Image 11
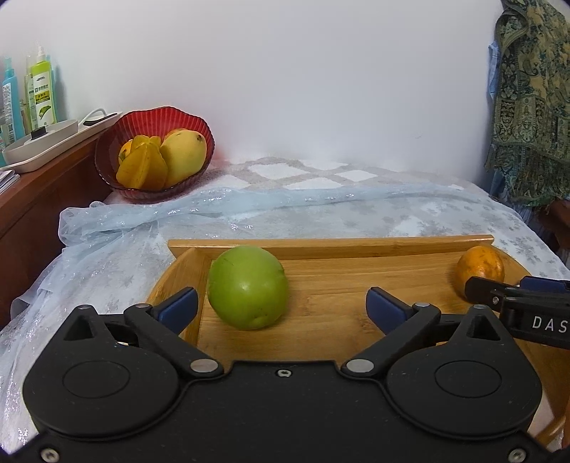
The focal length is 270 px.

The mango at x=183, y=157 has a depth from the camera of 37.6 cm.
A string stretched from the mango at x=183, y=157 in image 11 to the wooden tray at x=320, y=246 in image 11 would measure 25.6 cm.
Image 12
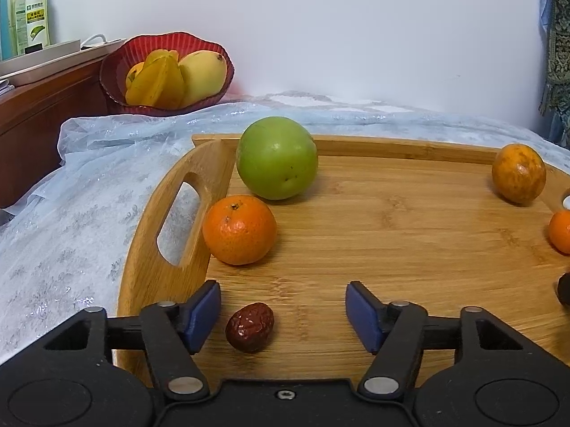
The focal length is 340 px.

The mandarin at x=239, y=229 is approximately 4.2 cm in width.
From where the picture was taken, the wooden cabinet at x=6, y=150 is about 27.9 cm away.
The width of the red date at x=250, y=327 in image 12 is 2.0 cm.
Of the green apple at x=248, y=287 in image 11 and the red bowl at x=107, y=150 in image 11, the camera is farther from the red bowl.
